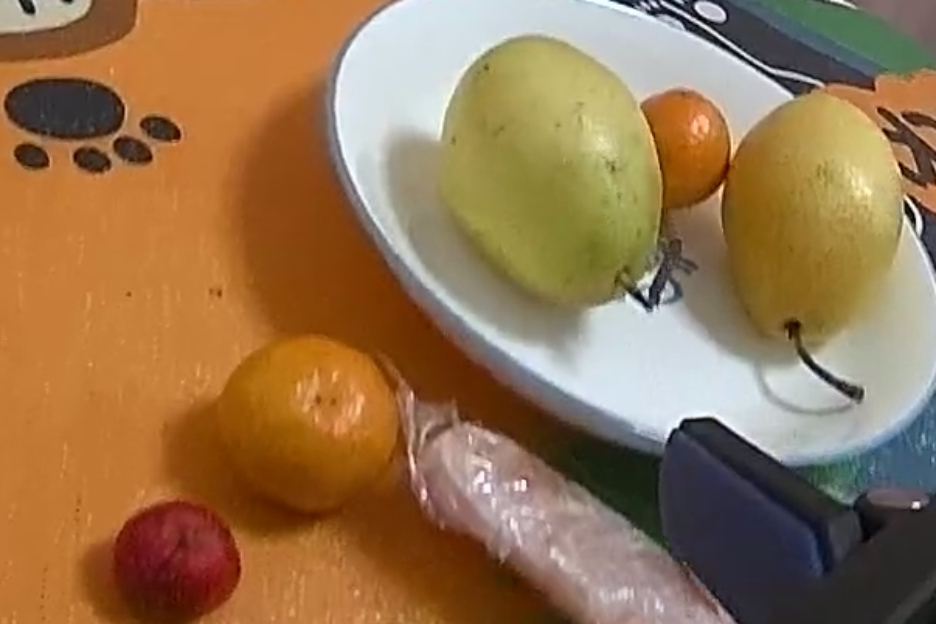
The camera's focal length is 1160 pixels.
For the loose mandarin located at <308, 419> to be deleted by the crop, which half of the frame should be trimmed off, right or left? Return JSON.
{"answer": "left"}
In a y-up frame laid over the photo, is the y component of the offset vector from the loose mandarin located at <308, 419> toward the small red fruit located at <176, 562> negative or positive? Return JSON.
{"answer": "negative"}
